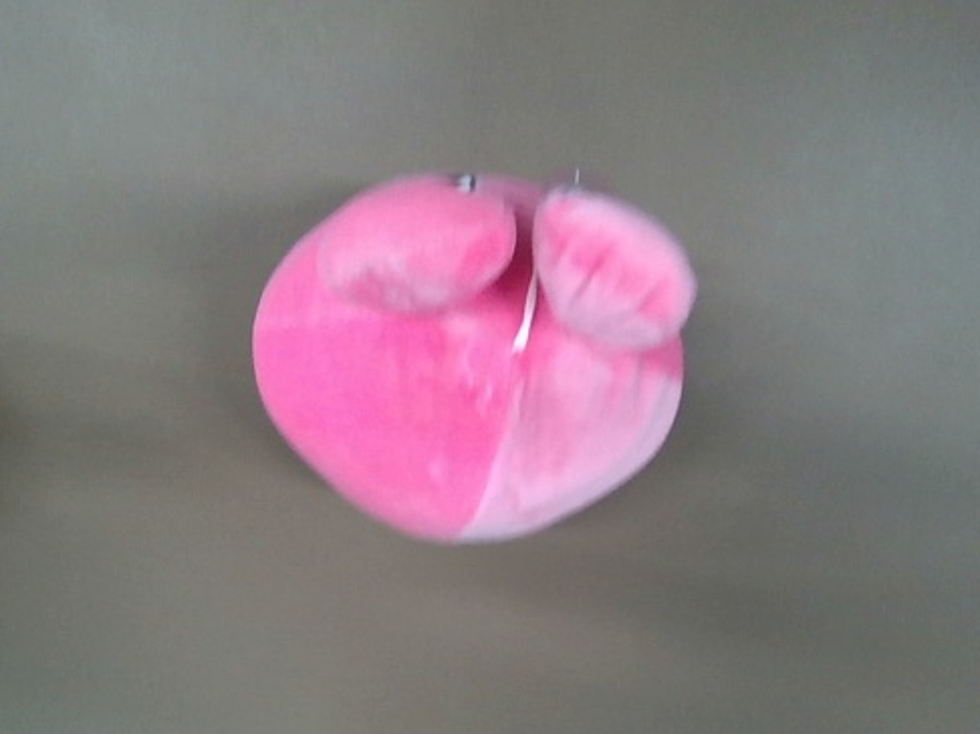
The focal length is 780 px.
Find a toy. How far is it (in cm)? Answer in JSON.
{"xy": [468, 345], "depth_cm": 26.2}
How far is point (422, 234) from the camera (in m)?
0.212
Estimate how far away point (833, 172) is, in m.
0.374
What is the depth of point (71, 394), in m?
0.422
